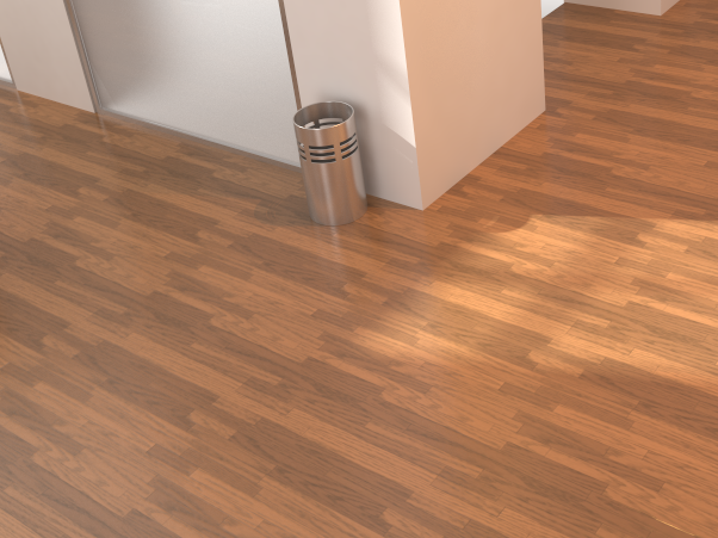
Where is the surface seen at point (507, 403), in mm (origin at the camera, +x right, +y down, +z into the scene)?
(466, 421, 3354)

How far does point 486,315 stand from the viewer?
3734 millimetres

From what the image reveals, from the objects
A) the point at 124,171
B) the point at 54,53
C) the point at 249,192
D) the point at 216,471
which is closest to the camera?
the point at 216,471

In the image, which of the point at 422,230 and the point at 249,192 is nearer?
the point at 422,230

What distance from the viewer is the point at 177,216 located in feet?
15.0

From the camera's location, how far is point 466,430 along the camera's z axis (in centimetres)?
328

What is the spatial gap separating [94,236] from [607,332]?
2.21 meters

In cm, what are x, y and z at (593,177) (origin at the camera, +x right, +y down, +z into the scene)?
(98, -39, 441)

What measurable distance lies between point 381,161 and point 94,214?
132 cm

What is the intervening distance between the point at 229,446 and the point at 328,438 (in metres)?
0.31

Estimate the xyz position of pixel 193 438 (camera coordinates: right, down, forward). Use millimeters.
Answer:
(-525, 536, 3413)

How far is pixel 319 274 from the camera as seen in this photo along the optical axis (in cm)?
407

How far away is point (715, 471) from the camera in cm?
302

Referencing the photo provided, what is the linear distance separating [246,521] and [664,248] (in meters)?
1.86

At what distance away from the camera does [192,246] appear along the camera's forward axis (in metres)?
4.36

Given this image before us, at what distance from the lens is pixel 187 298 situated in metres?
4.06

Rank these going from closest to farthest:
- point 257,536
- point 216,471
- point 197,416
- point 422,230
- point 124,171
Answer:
point 257,536 < point 216,471 < point 197,416 < point 422,230 < point 124,171

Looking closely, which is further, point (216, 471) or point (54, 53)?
point (54, 53)

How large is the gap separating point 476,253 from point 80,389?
1.53m

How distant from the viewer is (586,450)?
315 centimetres

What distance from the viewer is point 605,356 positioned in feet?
11.4

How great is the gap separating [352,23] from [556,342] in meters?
1.47

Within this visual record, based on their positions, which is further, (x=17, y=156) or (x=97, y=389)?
(x=17, y=156)
